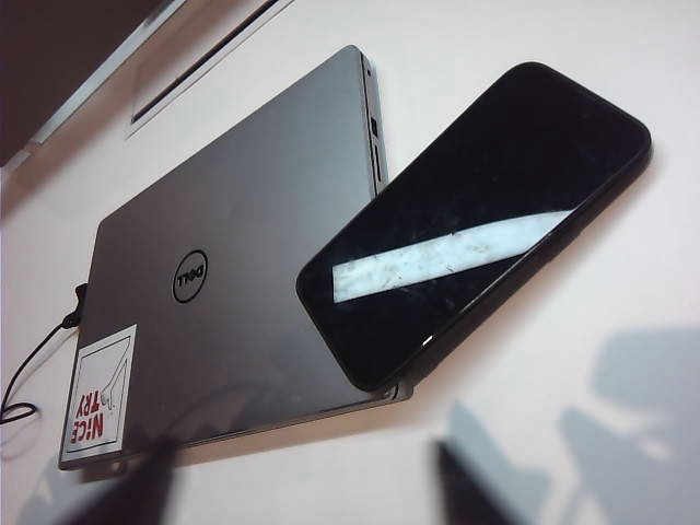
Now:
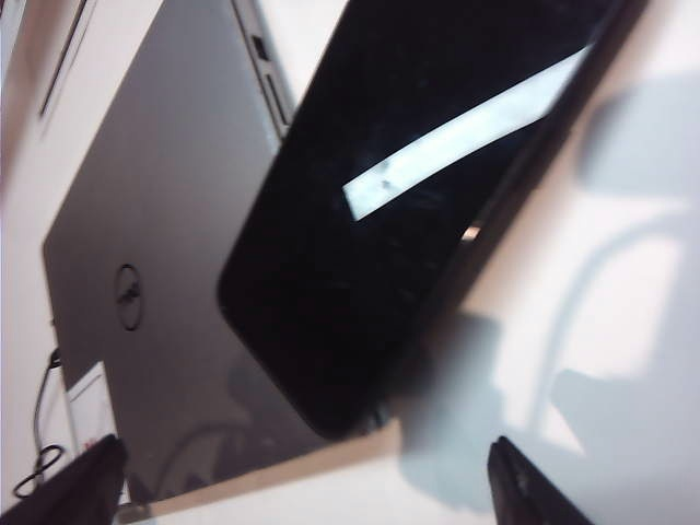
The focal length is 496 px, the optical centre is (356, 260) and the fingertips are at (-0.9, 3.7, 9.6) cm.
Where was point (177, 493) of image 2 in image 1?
[183, 441]
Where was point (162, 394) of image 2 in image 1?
[197, 357]
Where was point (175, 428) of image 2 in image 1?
[201, 385]
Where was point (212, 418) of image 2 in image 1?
[245, 378]
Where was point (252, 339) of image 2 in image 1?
[318, 314]
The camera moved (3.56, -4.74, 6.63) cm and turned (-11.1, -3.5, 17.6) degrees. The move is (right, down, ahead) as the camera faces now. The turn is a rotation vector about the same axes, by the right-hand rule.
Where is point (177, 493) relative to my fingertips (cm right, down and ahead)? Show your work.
Match in image 1: (183, 441)
Lens distortion: small
With the camera's turn undone = (183, 441) rotated by (11.1, 3.5, -17.6) degrees = (269, 373)
Disparity in y = 373 - 493 = -120 px
Pixels from centre = 373 - 260 = 113 px
Depth = (focal length · move down - pixels from centre · move ahead) / disparity = (496 · (-4.74) - 113 · 6.63) / (-120) = (-2351.04 - 749.19) / (-120) = -3100.23 / (-120) = 25.8 cm
Right of the camera ≈ -9.2 cm
Down from the camera ≈ 12.0 cm
Offset = (right, down, depth) - fingertips = (-9.2, 12.0, 25.8) - (-0.9, 3.7, 9.6) = (-8.3, 8.3, 16.2) cm
If I closed now, would that point be between the fingertips? no
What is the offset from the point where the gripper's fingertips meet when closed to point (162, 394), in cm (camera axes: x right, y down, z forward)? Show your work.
Match in image 1: (197, 357)
Lens distortion: small
With the camera's turn undone = (197, 357) rotated by (11.1, 3.5, -17.6) degrees = (254, 297)
Disparity in y = 297 - 394 = -97 px
Pixels from centre = 297 - 260 = 37 px
Depth = (focal length · move down - pixels from centre · move ahead) / disparity = (496 · (-4.74) - 37 · 6.63) / (-97) = (-2351.04 - 245.31) / (-97) = -2596.35 / (-97) = 26.8 cm
Right of the camera = (x - centre x) · depth / focal length = (162 - 356) · 26.8 / 496 = -10.5 cm
Down from the camera = (y - centre y) · depth / focal length = (394 - 260) · 26.8 / 496 = 7.2 cm
Offset = (right, down, depth) - fingertips = (-10.5, 7.2, 26.8) - (-0.9, 3.7, 9.6) = (-9.6, 3.5, 17.2) cm
If I closed now, would that point be between the fingertips? no
